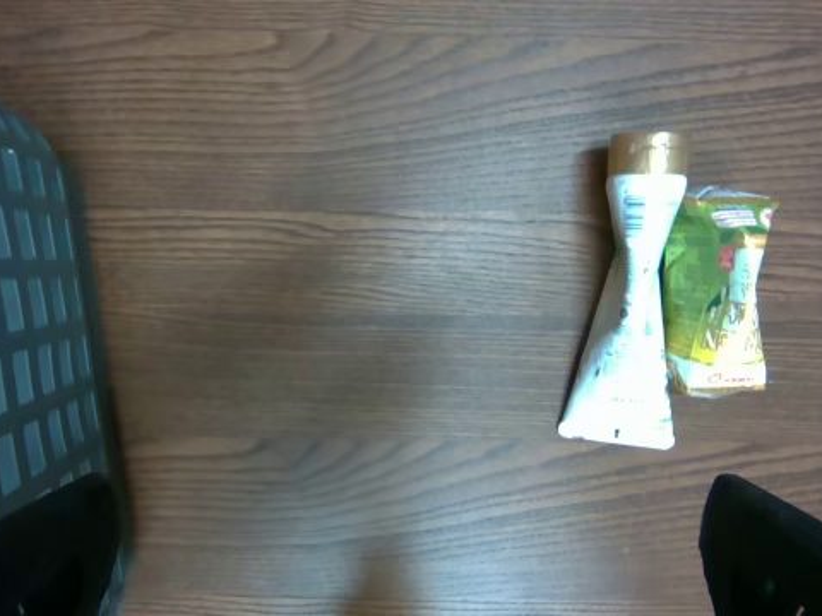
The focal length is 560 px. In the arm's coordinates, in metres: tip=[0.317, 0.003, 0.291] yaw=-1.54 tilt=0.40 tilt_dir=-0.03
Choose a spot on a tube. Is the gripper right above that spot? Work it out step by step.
Tube: at (617, 404)
Going straight down, the gripper lands at: (388, 333)
Gap right in the picture ≈ 0.155 m
Gap up in the picture ≈ -0.045 m
Picture right, in the arm's axes = (cos(yaw), sin(yaw)) = (cos(-1.54), sin(-1.54)) = (0.031, -1.000)
Picture up, in the arm's axes = (-sin(yaw), cos(yaw)) = (1.000, 0.031)
Move = gap right * picture right + gap up * picture up = 0.155 * (0.031, -1.000) + (-0.045) * (1.000, 0.031) = (-0.040, -0.156) m
Goal = tip + move = (0.317, 0.003) + (-0.040, -0.156) = (0.277, -0.153) m
Length of the move = sqrt((-0.040)^2 + (-0.156)^2) = 0.161 m
Lined up (within 0.02 m)? 0.161 >= 0.02, so no
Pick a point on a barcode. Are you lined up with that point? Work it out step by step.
Barcode: at (632, 202)
Going straight down, the gripper lands at: (388, 333)
Gap right in the picture ≈ 0.148 m
Gap up in the picture ≈ 0.086 m
Picture right, in the arm's axes = (cos(yaw), sin(yaw)) = (cos(-1.54), sin(-1.54)) = (0.031, -1.000)
Picture up, in the arm's axes = (-sin(yaw), cos(yaw)) = (1.000, 0.031)
Move = gap right * picture right + gap up * picture up = 0.148 * (0.031, -1.000) + 0.086 * (1.000, 0.031) = (0.091, -0.145) m
Goal = tip + move = (0.317, 0.003) + (0.091, -0.145) = (0.408, -0.142) m
Length of the move = sqrt(0.091^2 + (-0.145)^2) = 0.171 m
Lined up (within 0.02 m)? 0.171 >= 0.02, so no
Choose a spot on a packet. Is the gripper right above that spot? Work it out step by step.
Packet: at (725, 216)
Going straight down, the gripper lands at: (388, 333)
Gap right in the picture ≈ 0.203 m
Gap up in the picture ≈ 0.079 m
Picture right, in the arm's axes = (cos(yaw), sin(yaw)) = (cos(-1.54), sin(-1.54)) = (0.031, -1.000)
Picture up, in the arm's axes = (-sin(yaw), cos(yaw)) = (1.000, 0.031)
Move = gap right * picture right + gap up * picture up = 0.203 * (0.031, -1.000) + 0.079 * (1.000, 0.031) = (0.085, -0.201) m
Goal = tip + move = (0.317, 0.003) + (0.085, -0.201) = (0.402, -0.198) m
Length of the move = sqrt(0.085^2 + (-0.201)^2) = 0.218 m
Lined up (within 0.02 m)? 0.218 >= 0.02, so no
